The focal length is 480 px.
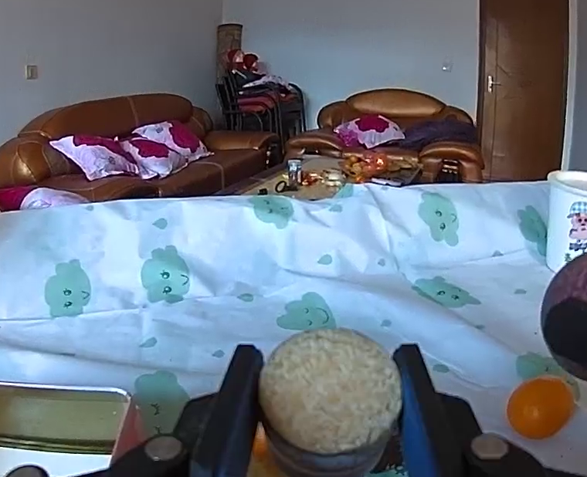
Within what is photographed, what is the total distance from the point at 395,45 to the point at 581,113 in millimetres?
1844

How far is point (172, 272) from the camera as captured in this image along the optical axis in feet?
1.34

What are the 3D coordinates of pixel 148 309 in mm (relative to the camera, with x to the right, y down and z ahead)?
(-119, 58, 371)

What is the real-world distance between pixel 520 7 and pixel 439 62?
0.98m

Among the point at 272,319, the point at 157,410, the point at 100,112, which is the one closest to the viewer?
the point at 157,410

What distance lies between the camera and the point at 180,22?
3.88 metres

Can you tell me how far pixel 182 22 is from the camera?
3897mm

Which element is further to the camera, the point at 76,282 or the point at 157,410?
the point at 76,282

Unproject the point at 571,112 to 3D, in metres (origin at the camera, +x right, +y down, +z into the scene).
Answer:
(2.596, -1.199, 3.772)

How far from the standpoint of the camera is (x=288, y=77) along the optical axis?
14.760 ft

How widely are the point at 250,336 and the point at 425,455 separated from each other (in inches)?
10.51

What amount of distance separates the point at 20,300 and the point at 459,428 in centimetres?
39.4

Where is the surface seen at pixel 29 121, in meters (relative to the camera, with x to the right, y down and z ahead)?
(-1.648, -0.719, 2.548)

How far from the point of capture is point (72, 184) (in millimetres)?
2125

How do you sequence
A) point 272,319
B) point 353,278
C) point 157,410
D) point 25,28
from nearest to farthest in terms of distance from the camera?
point 157,410
point 272,319
point 353,278
point 25,28

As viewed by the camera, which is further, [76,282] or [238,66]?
[238,66]

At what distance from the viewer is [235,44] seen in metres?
4.54

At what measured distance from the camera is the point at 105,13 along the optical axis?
3.01 m

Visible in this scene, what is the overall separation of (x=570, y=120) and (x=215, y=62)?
3.52 metres

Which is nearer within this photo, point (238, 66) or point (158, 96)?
point (158, 96)

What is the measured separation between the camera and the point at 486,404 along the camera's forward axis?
25.2 centimetres

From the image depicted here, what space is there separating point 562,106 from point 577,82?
274 mm

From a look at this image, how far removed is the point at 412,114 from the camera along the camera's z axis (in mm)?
3829
